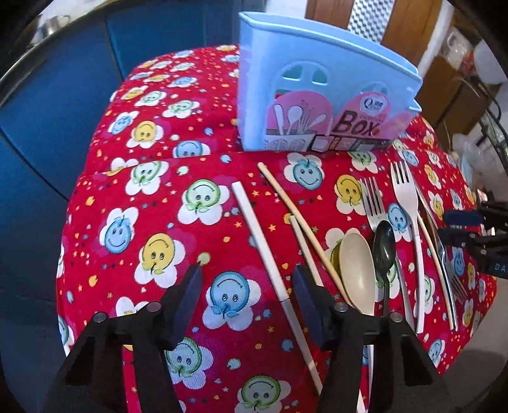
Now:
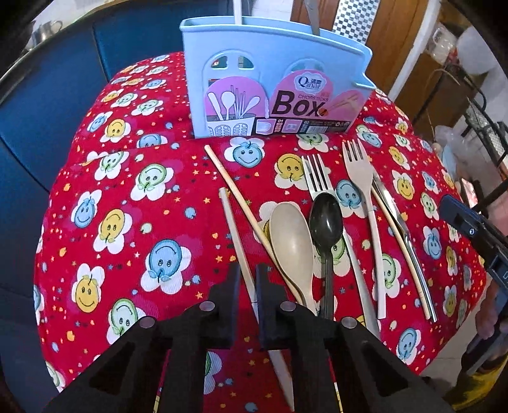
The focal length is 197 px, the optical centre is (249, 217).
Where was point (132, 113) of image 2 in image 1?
[164, 114]
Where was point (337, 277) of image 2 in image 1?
[390, 300]
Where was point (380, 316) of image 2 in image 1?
[418, 331]
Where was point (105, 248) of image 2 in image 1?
[152, 280]
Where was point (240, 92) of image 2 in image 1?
[309, 108]
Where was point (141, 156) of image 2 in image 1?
[185, 168]
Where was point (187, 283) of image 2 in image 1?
[258, 318]
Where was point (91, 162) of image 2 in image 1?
[118, 171]
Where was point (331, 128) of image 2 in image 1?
[377, 146]
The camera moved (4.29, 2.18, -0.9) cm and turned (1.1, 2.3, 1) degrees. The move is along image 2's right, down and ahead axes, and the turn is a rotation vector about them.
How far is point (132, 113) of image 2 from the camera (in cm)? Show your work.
Same point in image 1: (164, 114)
Lens distortion: too large to triangulate
Estimated depth ≈ 18.7 cm
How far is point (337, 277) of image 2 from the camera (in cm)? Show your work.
Same point in image 1: (390, 300)
Lens distortion: too large to triangulate
Estimated depth ≈ 12.7 cm
